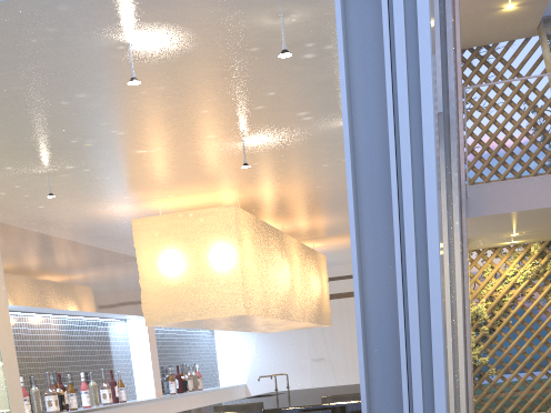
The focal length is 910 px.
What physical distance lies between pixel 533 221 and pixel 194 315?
2.86m

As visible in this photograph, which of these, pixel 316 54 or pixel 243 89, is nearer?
pixel 316 54

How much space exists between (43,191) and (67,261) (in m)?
1.16

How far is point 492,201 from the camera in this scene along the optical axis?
560 centimetres

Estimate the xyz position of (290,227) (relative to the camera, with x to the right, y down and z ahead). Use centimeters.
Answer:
(8, 10, 524)

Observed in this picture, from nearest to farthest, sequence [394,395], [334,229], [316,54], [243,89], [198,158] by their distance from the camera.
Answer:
[394,395] < [316,54] < [243,89] < [198,158] < [334,229]

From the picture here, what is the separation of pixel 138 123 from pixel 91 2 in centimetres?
88

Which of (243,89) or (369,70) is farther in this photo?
(243,89)

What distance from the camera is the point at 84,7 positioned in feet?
6.84

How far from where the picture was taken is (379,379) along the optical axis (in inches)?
72.4

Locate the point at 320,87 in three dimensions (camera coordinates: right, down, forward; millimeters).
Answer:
(118, -282, 2784)

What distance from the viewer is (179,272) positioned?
158 inches

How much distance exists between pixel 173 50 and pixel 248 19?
0.72 feet

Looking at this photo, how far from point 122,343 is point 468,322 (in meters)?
2.02

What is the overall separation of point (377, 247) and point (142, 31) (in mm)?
718

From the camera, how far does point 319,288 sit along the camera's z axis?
5809 millimetres

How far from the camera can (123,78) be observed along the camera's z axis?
8.29 feet

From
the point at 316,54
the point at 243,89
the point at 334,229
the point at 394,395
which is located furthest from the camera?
the point at 334,229

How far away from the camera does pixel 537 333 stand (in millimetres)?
7270

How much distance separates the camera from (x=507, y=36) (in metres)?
7.43

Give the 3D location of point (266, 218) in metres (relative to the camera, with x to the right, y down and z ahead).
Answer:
(-0.05, 0.06, 4.86)

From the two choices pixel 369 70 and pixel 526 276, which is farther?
pixel 526 276

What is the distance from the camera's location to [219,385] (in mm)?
7566
